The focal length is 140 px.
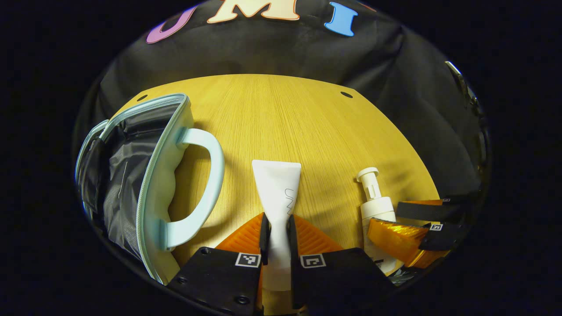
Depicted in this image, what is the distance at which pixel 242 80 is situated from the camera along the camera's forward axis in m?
0.425

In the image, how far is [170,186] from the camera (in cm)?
12.1

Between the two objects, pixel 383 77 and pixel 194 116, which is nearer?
pixel 194 116

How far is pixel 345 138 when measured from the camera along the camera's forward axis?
26.8 cm

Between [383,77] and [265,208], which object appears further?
[383,77]

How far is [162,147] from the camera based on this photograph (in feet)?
0.340

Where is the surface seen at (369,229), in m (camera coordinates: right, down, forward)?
(0.103, 0.092, 0.121)

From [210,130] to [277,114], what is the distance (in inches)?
5.71

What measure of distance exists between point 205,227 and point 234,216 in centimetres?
3.9

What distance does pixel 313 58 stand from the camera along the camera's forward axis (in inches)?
18.49

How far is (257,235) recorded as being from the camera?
97 millimetres

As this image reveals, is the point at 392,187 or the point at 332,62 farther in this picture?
the point at 332,62

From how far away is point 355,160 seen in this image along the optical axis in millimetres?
229

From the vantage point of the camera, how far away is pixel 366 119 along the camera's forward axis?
1.156 ft

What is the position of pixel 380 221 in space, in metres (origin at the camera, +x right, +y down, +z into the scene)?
(0.104, 0.073, 0.106)

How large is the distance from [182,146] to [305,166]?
0.569ft

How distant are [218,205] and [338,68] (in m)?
0.779

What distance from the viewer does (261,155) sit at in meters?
0.206

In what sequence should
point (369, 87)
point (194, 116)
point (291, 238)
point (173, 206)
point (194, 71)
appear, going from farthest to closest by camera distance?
point (369, 87), point (194, 71), point (194, 116), point (173, 206), point (291, 238)

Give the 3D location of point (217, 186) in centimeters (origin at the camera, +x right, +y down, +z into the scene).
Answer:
(-5.3, 2.5, 10.8)

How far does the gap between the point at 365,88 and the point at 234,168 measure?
2.640 ft

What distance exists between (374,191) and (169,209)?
0.867ft

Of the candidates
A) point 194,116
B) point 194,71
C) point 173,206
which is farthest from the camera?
point 194,71
